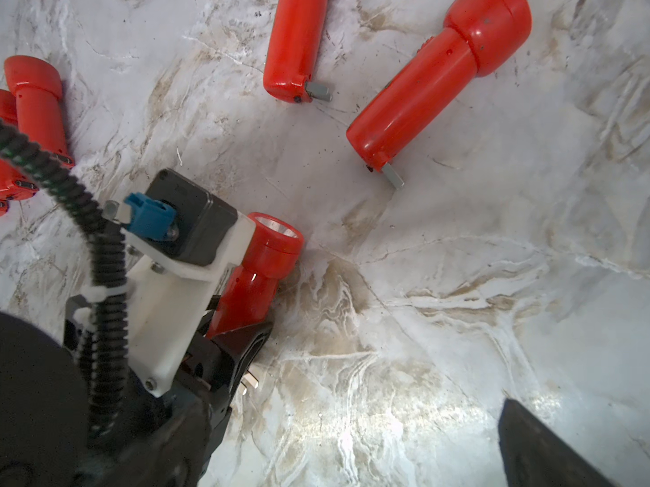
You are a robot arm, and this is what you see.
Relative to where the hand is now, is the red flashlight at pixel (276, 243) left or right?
From what I can see, left.

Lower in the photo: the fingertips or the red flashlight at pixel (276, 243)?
In the photo, the fingertips appear lower than the red flashlight at pixel (276, 243).

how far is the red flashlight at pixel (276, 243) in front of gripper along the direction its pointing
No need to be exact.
0.12 meters or so.

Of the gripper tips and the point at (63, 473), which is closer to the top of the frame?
The gripper tips are nearer the top of the frame than the point at (63, 473).

